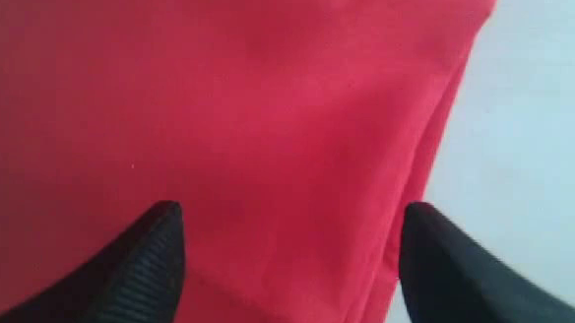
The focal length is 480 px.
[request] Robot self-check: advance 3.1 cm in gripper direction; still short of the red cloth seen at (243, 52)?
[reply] yes
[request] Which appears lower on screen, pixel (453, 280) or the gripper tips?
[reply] In the 2D image, pixel (453, 280) appears lower than the gripper tips.
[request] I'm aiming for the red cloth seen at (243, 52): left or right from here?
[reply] The red cloth seen at (243, 52)? left.
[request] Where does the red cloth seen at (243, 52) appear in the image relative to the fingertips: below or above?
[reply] In the image, the red cloth seen at (243, 52) is above the fingertips.
